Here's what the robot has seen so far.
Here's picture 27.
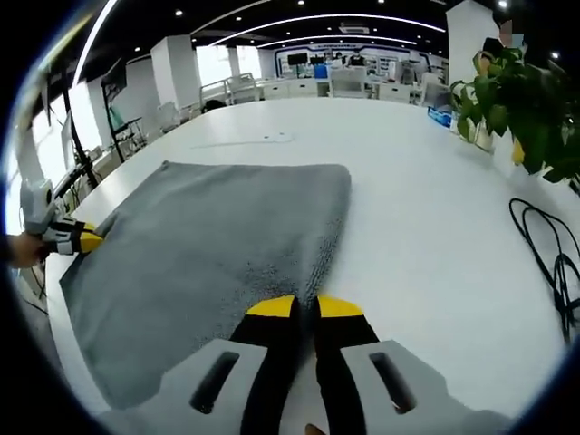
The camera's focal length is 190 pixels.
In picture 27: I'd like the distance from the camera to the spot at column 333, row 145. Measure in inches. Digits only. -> 12.6
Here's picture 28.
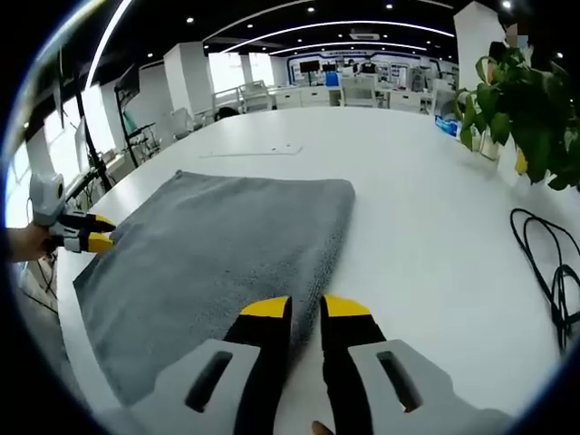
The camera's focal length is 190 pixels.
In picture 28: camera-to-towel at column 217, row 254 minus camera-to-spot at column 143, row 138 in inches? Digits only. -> -58.2
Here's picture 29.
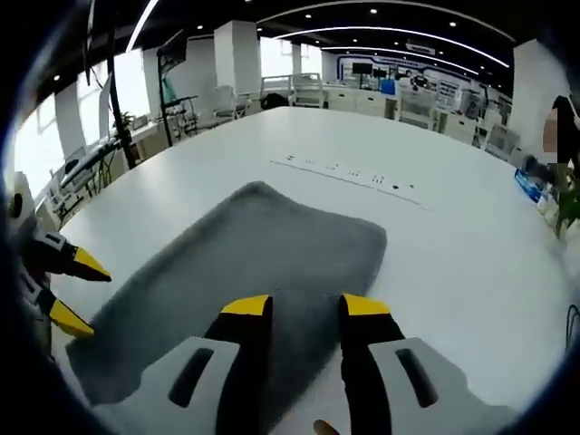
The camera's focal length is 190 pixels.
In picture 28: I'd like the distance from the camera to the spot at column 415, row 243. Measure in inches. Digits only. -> 6.6
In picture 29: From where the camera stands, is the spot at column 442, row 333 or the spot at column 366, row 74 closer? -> spot at column 442, row 333
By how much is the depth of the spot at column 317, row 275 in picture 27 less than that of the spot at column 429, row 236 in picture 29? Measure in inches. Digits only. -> 2.3
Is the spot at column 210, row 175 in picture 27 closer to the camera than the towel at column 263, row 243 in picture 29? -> no
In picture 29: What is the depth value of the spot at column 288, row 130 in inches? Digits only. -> 20.9
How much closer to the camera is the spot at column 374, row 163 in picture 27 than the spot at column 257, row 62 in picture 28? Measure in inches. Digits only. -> 187.3
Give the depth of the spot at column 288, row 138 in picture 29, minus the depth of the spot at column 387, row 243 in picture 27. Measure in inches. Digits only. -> 12.0
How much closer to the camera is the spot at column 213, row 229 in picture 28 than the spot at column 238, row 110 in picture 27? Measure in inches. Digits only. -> 20.8
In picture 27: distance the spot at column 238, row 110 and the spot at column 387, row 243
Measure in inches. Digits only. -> 33.3
